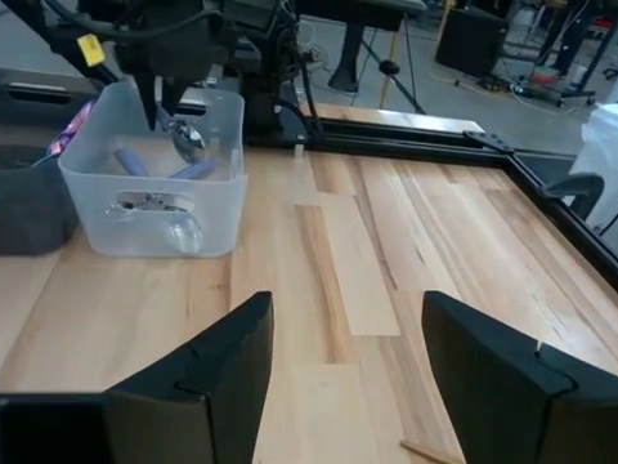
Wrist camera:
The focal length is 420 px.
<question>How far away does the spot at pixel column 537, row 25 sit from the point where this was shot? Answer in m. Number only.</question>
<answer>4.429</answer>
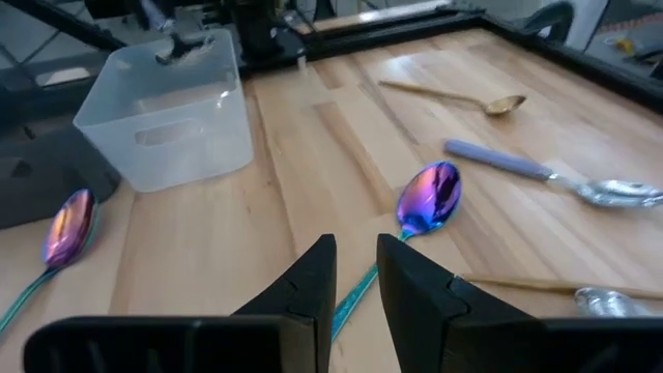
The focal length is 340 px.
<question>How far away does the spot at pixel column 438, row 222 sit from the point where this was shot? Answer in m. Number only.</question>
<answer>0.256</answer>
